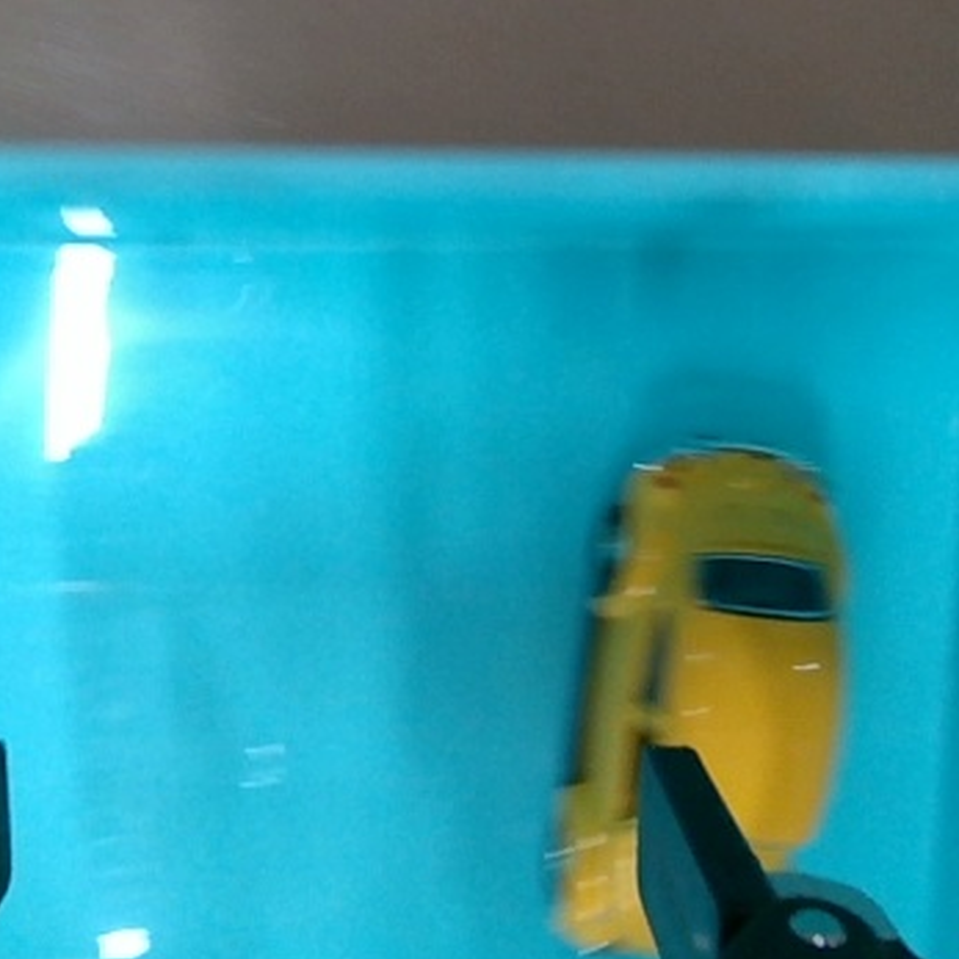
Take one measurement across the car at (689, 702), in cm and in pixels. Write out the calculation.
Real span ~ 4.7 cm
Edges: (586, 685), (842, 729)
Apparent span = sqrt((842 - 586)**2 + (729 - 685)**2) = 260 px
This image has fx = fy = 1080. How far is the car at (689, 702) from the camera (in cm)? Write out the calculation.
Distance = focal length * real span / apparent span = 1080 * 4.7 / 260 = 19.5 cm
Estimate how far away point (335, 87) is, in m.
0.211
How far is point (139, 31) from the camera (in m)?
0.208
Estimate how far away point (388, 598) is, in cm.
21.9
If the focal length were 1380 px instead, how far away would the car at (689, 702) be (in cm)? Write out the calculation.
Distance = focal length * real span / apparent span = 1380 * 4.7 / 260 = 24.9 cm
